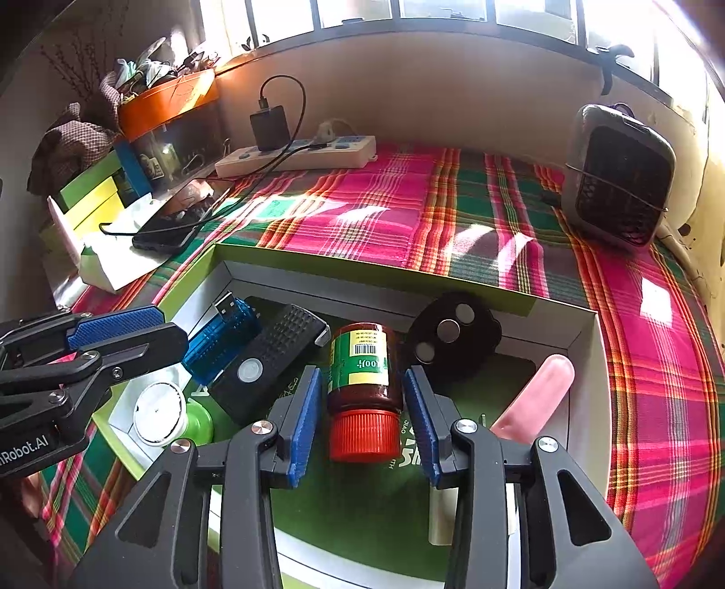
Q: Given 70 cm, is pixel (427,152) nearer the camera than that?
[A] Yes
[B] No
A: [A] Yes
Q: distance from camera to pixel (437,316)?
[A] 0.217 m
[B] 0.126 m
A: [B] 0.126 m
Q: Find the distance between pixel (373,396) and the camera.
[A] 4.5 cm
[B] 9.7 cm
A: [B] 9.7 cm
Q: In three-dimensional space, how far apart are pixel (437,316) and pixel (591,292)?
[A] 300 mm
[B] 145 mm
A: [B] 145 mm
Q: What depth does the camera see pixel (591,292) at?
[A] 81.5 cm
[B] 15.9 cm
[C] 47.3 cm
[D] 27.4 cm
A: [B] 15.9 cm
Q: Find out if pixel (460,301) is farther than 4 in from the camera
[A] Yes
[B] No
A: [A] Yes
